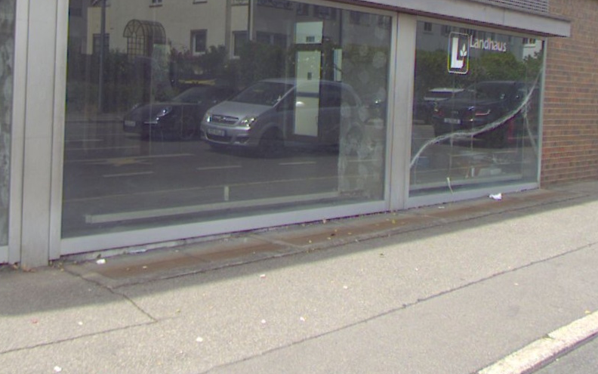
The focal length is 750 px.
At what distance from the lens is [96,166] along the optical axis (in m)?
10.5

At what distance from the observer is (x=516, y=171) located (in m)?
11.8

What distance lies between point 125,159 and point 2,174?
6.36 m

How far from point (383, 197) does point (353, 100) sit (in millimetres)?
1187

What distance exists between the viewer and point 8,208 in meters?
5.45

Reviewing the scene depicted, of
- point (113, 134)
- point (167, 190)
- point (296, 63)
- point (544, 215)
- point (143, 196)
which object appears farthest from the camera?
point (296, 63)

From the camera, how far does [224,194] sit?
8.74 m

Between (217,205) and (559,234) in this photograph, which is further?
(559,234)

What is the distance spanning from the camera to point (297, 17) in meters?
18.4

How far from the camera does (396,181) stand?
362 inches

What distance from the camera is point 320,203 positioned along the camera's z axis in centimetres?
840

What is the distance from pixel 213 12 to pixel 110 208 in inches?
545

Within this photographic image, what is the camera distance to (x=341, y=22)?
26.3 ft

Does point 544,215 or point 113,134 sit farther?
point 113,134

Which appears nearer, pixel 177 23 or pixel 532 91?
pixel 532 91

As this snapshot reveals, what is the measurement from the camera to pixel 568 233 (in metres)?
8.60

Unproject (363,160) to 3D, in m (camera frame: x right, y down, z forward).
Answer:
(0.75, -0.32, 9.36)

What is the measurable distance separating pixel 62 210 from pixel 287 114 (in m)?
12.3

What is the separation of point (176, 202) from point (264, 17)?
11.8m

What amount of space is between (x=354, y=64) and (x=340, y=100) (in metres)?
1.22

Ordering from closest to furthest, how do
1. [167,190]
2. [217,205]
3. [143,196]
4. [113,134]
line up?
[217,205], [143,196], [167,190], [113,134]

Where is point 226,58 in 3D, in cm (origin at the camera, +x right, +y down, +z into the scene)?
(-191, -326, 1977)

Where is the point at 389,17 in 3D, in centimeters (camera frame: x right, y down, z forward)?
(104, -192, 897)
